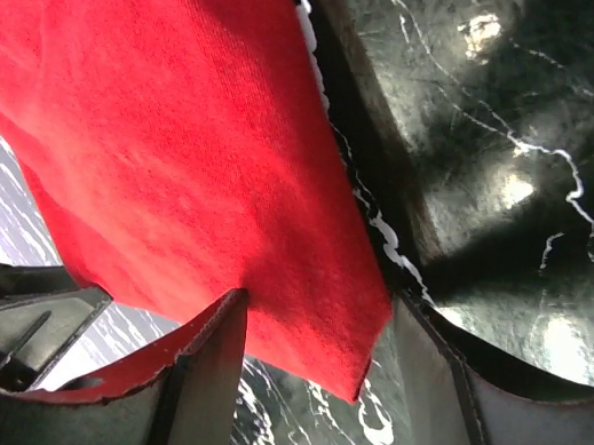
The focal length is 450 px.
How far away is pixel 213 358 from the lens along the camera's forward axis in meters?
0.105

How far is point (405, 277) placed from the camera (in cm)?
14.1

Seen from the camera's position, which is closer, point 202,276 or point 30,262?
point 202,276

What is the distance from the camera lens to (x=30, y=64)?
0.569 feet

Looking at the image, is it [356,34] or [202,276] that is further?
[202,276]

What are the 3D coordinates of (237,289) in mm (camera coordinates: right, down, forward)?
(-19, 22, 146)

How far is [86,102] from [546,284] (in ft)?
0.499

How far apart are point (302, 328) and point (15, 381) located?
22.6cm

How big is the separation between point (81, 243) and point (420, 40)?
9.48 inches

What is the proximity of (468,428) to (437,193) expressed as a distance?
0.203 feet

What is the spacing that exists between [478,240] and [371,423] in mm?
140

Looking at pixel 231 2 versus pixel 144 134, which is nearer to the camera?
pixel 231 2

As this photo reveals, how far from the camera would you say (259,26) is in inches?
4.29

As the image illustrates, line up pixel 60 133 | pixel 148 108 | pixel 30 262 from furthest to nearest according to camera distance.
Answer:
pixel 30 262
pixel 60 133
pixel 148 108

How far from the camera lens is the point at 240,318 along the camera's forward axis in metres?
0.140

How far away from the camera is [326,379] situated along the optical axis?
15.6cm

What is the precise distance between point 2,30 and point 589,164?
0.639ft

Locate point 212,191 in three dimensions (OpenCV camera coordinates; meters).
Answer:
(-0.027, -0.010, 0.145)

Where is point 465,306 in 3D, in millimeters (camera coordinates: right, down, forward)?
(51, 25, 131)

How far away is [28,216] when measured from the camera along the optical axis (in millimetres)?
446

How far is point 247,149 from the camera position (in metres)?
0.126

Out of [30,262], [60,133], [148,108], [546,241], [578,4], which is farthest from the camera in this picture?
[30,262]

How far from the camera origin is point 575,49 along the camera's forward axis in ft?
0.258
